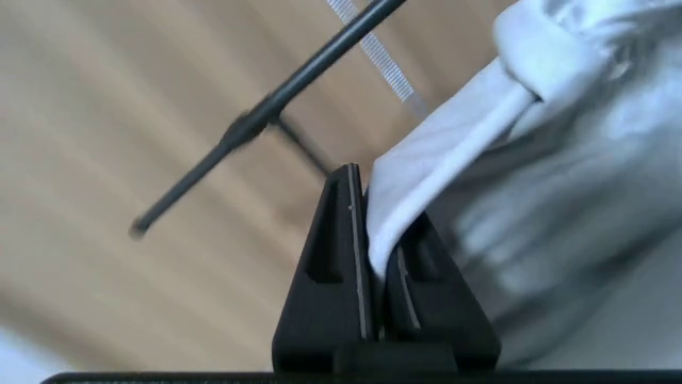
The spot at (175, 259) lies at roughly 84.7 cm from the camera.
Looking through the camera, the spot at (97, 347) is about 106.2 cm away.
The estimated depth of the spot at (368, 63) from the camera is 59.3 cm.
The spot at (92, 324) is at a depth of 100.3 cm.
From where the picture was taken, the spot at (196, 110) is about 64.5 cm away.
Comparing the spot at (313, 136) with the spot at (225, 358), the object at greater depth is the spot at (225, 358).
Taking depth into account, the spot at (368, 63) and the spot at (175, 259) are 64.5 cm apart.
